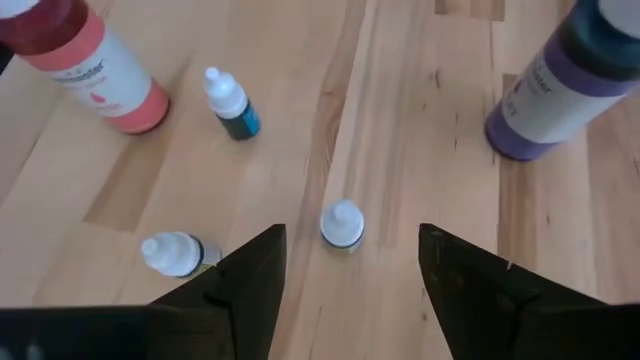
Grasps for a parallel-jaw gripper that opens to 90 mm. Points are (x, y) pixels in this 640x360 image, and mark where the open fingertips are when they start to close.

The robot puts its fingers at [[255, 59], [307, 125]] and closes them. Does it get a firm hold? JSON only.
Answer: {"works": false, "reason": "misses"}

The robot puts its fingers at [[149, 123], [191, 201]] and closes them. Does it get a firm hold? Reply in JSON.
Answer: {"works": false, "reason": "misses"}

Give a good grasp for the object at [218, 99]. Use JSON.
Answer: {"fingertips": [[210, 144], [260, 83]]}

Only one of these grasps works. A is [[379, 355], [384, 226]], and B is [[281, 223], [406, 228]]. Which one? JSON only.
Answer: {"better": "B", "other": "slips"}

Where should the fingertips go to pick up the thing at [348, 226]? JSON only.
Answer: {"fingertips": [[300, 235], [386, 233]]}

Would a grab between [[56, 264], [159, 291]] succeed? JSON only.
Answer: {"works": false, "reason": "finger_hits_object"}

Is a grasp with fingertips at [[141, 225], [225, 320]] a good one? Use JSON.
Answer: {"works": true}

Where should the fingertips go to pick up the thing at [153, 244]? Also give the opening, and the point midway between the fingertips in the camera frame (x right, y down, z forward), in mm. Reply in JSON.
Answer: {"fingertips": [[135, 315], [244, 207]], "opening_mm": 64, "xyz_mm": [-60, 35, 144]}

